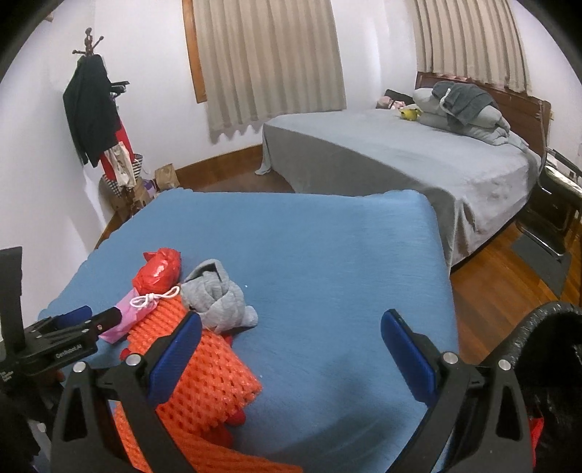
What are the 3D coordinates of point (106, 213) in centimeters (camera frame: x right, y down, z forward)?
(-149.2, -27.4, 132.0)

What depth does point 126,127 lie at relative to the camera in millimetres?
1547

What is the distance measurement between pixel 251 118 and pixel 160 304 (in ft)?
7.629

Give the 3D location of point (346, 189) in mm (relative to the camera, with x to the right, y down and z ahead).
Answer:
(240, -255, 933)

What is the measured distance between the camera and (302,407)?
0.416ft

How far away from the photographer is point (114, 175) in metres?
1.116

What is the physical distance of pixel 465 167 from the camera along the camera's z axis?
54.7 centimetres

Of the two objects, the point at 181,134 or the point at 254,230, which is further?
the point at 181,134

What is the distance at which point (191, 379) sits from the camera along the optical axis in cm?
11.6

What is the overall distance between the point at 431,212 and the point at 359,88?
2.864m

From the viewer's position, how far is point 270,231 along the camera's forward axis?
296mm

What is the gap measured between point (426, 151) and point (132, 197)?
1886 mm

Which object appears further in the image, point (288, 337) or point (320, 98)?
point (320, 98)

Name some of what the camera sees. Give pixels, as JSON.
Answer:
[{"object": "black bag-lined bin", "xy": [546, 357]}]

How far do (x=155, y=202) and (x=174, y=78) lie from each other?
2026 mm

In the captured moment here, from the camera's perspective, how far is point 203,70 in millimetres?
1525

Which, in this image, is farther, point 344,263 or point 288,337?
point 344,263

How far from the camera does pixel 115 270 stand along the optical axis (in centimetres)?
27.9
